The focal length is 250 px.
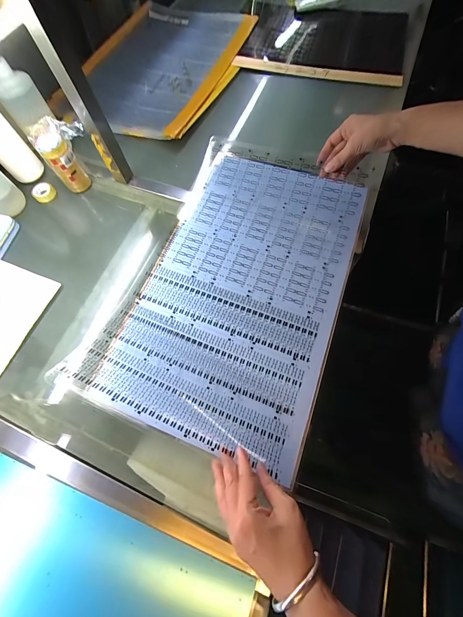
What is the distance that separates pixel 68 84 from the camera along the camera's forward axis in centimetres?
39.1

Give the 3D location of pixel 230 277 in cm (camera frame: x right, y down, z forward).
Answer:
(-0.2, -5.5, 45.0)

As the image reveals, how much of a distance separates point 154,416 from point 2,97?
0.66 m

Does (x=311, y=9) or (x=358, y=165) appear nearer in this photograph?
(x=358, y=165)

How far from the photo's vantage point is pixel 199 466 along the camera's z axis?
35.2 centimetres

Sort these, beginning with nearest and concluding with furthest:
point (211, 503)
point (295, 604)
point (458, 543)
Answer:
point (295, 604) → point (211, 503) → point (458, 543)

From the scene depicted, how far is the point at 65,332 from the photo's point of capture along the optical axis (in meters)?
0.43

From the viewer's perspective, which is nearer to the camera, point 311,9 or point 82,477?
point 82,477

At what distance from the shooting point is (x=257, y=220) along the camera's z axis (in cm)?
49.0

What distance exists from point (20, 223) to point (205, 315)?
44.9 cm

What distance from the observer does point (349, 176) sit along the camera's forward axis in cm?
47.0

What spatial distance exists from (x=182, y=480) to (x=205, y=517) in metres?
0.05

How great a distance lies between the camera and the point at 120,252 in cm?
49.7

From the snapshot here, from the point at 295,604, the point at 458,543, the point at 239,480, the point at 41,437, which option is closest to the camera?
the point at 295,604

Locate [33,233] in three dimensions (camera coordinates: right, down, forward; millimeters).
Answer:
(-436, -165, 560)

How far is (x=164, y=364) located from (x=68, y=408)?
6.37 inches

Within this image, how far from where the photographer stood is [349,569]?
25.02 inches

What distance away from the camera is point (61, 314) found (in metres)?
0.45

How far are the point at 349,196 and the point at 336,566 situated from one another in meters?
0.84

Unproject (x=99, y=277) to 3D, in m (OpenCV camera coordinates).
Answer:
(-0.246, -0.059, 0.474)

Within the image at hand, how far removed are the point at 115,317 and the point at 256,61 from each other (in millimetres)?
748

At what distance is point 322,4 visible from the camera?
75.2 centimetres

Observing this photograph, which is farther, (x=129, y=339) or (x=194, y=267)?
(x=194, y=267)
